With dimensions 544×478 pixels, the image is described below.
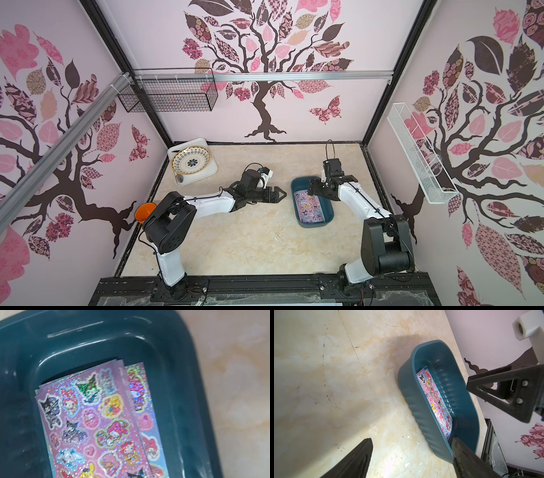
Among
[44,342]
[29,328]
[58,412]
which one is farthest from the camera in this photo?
[58,412]

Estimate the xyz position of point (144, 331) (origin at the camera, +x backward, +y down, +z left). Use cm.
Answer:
(-16.6, -4.9, -0.6)

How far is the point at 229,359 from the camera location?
0.170 metres

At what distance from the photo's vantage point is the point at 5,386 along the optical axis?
0.163m

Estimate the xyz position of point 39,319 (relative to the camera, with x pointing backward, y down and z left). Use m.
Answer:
(-0.129, -0.048, 0.067)

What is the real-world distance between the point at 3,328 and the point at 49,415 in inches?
3.39

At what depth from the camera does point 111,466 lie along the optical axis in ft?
0.582

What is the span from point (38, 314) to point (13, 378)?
7.6 centimetres

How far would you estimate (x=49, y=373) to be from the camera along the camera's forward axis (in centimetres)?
19.0

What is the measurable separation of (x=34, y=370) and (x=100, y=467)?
0.108 m

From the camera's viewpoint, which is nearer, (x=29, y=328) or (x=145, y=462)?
(x=29, y=328)

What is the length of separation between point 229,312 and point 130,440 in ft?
0.421

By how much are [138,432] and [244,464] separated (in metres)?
0.087

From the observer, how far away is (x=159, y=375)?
171 mm

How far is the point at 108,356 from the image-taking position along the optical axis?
0.179 metres

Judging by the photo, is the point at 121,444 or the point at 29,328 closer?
the point at 29,328

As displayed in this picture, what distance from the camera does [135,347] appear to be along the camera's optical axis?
0.173 m

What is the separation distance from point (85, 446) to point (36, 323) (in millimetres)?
106

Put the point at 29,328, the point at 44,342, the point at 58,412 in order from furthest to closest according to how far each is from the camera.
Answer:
the point at 58,412 → the point at 44,342 → the point at 29,328

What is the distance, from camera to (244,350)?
0.169 meters

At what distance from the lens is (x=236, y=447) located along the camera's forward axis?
0.571 feet

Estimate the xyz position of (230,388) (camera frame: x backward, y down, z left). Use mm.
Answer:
(-172, -5, -75)

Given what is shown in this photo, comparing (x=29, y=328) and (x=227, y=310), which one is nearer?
(x=29, y=328)
